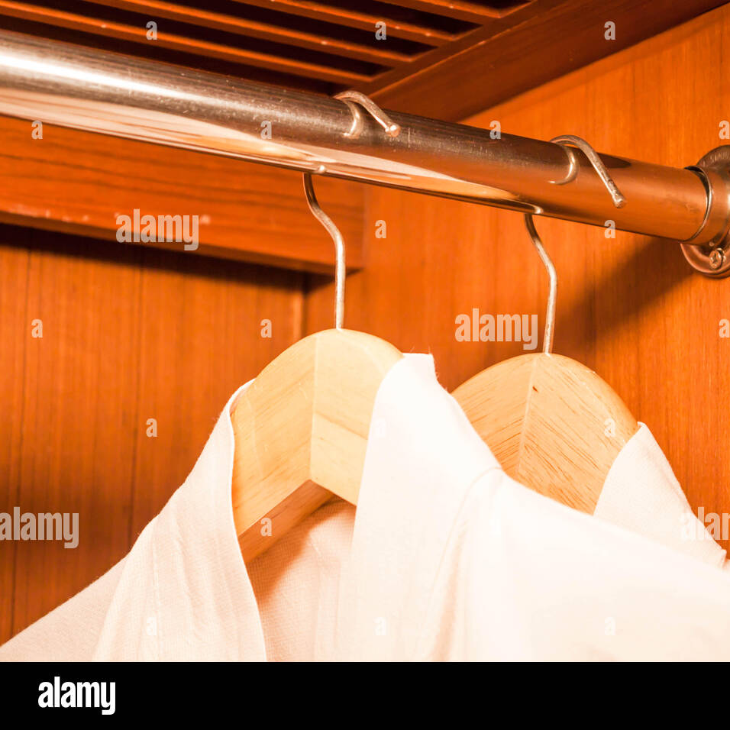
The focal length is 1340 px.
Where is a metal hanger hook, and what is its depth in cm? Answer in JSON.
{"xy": [337, 248], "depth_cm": 50.0}
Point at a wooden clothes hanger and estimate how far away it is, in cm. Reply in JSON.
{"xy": [307, 409], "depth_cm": 49.6}
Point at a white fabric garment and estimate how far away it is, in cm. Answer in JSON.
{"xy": [658, 505], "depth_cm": 50.4}
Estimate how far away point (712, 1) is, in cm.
59.3
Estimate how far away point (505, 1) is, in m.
0.60
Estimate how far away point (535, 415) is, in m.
0.53
